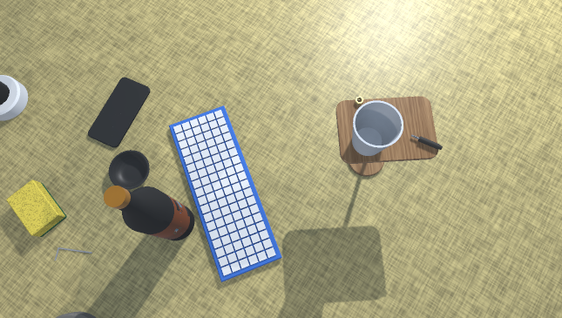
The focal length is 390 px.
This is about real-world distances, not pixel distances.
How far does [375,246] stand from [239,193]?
0.304m

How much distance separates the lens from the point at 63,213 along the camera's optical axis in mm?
817

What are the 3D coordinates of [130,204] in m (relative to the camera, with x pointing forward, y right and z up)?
(0.549, -0.212, -0.064)

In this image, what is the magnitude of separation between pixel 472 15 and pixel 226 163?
691 mm

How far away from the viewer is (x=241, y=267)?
77.3cm

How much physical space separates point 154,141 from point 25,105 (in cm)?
31.3

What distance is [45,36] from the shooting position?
0.949 m

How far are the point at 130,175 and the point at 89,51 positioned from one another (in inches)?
13.06

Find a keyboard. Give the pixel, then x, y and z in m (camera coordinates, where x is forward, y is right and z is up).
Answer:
(224,193), at (0.818, -0.119, -0.074)

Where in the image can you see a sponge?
[36,208]

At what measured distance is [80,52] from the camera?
935mm

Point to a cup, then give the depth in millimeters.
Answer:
[375,127], 655 millimeters

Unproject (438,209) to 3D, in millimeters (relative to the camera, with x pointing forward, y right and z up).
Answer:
(813, 333, -107)

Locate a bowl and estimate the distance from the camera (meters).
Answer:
(129, 169), 0.848 meters

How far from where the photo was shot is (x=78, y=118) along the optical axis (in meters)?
0.888

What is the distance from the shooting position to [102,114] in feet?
2.889

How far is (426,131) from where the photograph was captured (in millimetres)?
663

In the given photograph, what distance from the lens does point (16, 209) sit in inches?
31.39
